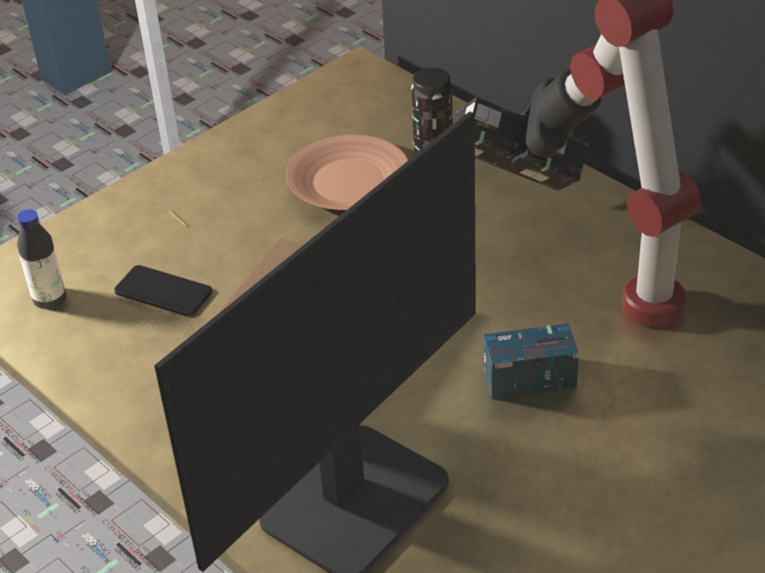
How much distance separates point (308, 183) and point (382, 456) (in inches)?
24.67

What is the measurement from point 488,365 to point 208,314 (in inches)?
17.73

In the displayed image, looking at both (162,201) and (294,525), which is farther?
(162,201)

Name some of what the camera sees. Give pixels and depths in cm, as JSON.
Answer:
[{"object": "box", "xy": [530, 360], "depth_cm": 197.7}]

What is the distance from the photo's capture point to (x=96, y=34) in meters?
4.240

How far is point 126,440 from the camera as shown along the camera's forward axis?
199.1 cm

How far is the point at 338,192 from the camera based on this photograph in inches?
93.79

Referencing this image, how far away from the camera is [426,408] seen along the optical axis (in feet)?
6.593

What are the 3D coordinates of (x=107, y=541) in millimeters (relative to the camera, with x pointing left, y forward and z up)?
(576, 3000, -534)

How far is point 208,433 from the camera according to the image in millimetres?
1540

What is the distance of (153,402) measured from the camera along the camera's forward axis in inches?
80.47

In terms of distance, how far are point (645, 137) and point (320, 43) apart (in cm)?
259.3

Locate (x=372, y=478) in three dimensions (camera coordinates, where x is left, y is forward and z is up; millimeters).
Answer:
(13, 1905, -255)

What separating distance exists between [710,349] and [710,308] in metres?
0.088

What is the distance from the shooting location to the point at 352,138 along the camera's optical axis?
2.464 m

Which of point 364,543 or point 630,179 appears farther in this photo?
point 630,179

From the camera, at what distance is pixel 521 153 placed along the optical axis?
2.206 meters

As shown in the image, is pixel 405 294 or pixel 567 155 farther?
pixel 567 155
